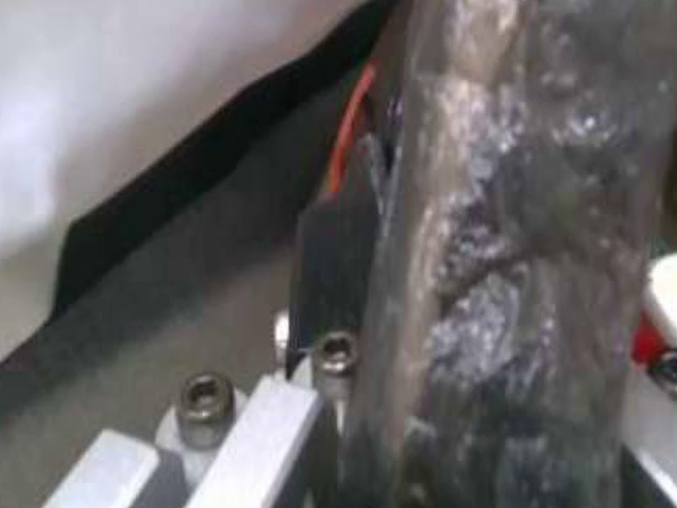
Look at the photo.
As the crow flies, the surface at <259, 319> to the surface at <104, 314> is 68 mm.
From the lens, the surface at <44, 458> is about 278 mm away.
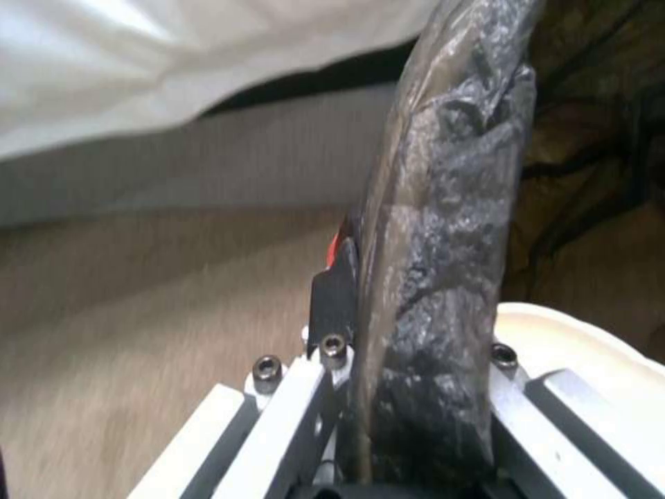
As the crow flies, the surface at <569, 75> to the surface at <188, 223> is 620 mm.
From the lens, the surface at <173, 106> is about 301 mm away.
